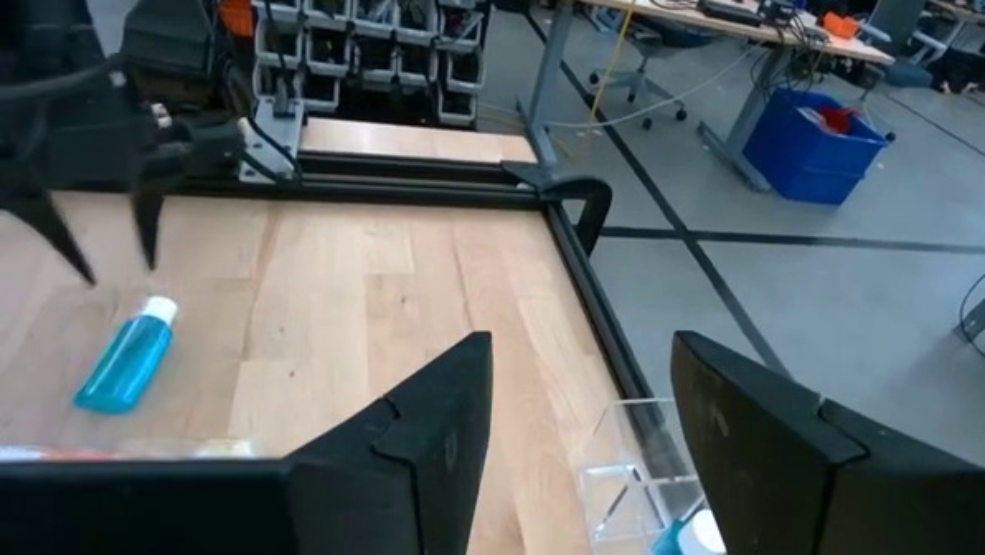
If the image is split into two equal columns numbered 0 and 1 from the right, which holds the round white cap @ [702, 532], column 1 or column 0? -> column 0
If a divider is placed between the blue bottle @ [116, 387] and the round white cap @ [702, 532], on which side of it in the image does the blue bottle @ [116, 387] end up, right or left? -> left
If grasping right here misses the blue bottle @ [116, 387], was the gripper too far to the right or left in the camera view? -> right
